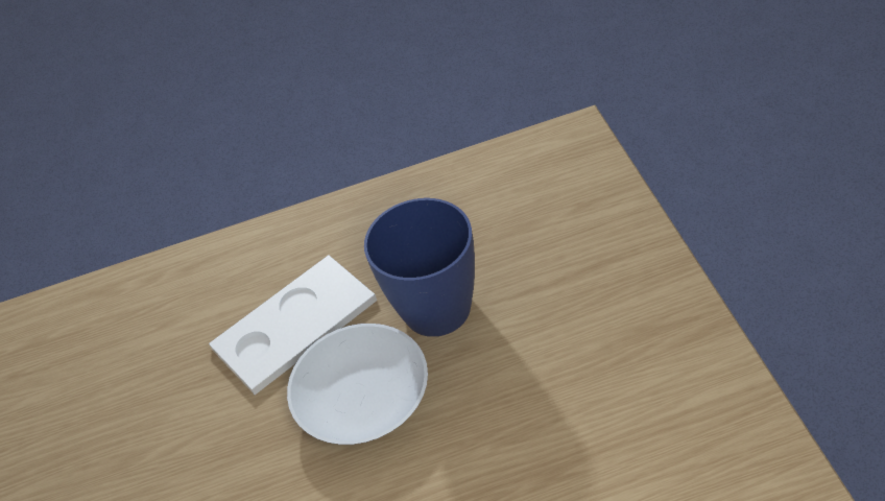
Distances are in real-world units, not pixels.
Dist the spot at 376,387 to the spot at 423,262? ~128 mm.
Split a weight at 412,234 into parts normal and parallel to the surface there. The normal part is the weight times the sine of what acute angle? ~7°.
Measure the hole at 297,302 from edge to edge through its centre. ~37 mm.
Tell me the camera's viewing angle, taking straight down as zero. ~42°.
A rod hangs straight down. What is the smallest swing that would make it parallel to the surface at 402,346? ~40°.
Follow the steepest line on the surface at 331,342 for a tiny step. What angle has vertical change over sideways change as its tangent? ~52°.
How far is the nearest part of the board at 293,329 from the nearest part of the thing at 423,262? ~26 mm.
